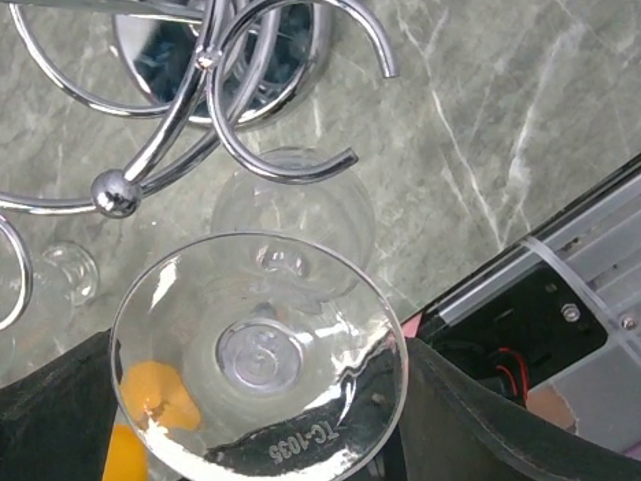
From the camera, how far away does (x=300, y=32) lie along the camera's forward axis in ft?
1.24

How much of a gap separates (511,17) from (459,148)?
0.269ft

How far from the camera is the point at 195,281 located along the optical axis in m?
0.14

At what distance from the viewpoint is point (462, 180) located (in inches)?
15.71

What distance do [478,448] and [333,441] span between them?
0.06 metres

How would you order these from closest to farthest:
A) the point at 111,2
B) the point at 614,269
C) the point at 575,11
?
the point at 111,2 < the point at 575,11 < the point at 614,269

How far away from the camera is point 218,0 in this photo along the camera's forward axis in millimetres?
143

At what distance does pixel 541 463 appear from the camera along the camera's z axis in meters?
0.07

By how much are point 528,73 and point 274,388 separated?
304mm

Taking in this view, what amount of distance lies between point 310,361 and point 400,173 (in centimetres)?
27.6

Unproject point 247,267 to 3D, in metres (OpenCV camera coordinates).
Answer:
(-0.018, 0.007, 0.147)

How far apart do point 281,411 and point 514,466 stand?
79 mm

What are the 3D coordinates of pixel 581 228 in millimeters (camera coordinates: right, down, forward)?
(167, -7, 395)

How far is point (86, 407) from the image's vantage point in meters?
0.11

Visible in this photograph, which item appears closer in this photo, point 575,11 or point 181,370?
point 181,370

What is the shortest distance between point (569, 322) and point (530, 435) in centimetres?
34.9

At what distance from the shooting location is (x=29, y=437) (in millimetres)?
85

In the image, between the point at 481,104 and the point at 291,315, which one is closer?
the point at 291,315

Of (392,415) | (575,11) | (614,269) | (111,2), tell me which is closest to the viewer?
(392,415)

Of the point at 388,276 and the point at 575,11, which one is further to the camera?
the point at 388,276

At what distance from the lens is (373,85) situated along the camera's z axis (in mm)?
392

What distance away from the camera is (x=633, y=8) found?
1.175 feet

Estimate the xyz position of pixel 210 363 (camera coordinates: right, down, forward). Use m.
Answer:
(-0.027, 0.030, 0.143)
